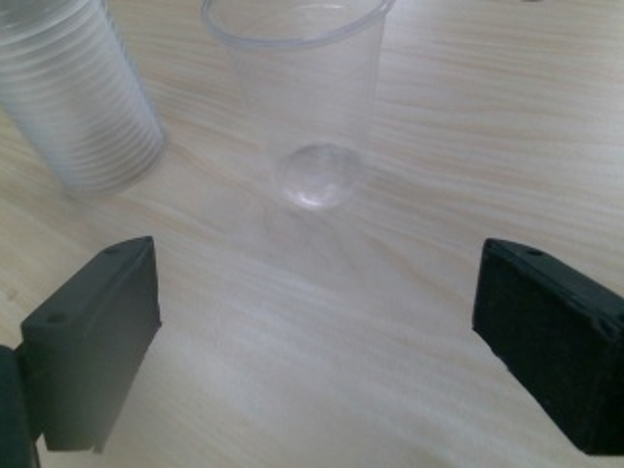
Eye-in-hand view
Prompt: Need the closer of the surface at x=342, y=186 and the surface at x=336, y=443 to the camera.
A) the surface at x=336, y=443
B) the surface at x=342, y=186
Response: A

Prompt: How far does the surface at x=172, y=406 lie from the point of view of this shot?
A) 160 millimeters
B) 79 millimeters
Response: A

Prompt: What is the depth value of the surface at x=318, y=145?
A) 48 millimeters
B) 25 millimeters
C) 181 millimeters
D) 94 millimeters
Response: C

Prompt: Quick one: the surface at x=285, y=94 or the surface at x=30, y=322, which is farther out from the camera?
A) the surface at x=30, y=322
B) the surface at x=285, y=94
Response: B

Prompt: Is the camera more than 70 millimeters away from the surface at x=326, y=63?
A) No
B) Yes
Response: B

